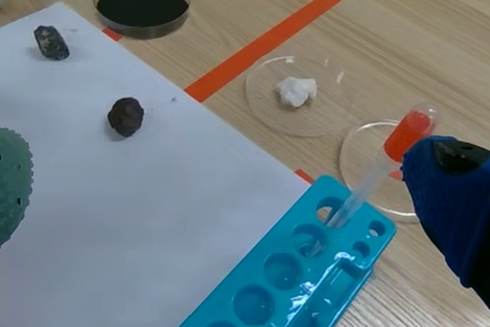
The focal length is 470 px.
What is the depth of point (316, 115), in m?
0.388
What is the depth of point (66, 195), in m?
0.316
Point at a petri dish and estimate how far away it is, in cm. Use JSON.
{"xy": [322, 115], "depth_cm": 38.9}
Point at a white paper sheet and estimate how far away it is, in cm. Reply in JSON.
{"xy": [137, 225], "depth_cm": 31.0}
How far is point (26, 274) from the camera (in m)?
0.281
